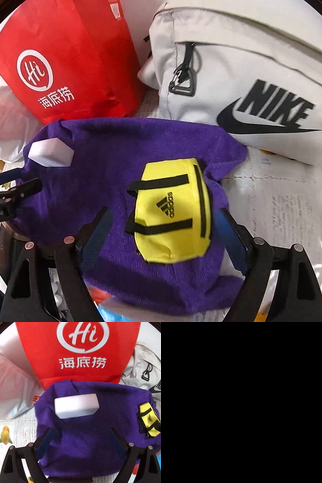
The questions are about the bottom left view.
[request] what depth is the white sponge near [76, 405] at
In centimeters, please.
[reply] Approx. 13.2 cm
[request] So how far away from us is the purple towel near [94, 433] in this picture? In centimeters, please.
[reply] Approx. 15.6 cm
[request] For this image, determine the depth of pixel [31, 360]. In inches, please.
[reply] Approx. 4.6 in
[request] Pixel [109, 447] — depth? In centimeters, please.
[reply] Approx. 14.0 cm
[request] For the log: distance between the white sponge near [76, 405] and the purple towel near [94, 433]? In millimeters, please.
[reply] Approx. 77 mm
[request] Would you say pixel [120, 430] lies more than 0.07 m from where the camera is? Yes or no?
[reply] Yes
